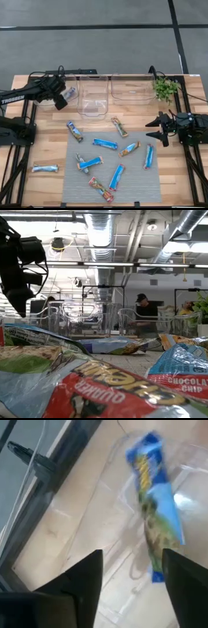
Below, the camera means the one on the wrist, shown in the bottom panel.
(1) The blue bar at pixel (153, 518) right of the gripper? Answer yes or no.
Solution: yes
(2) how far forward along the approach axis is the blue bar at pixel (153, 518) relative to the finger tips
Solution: 0.063 m
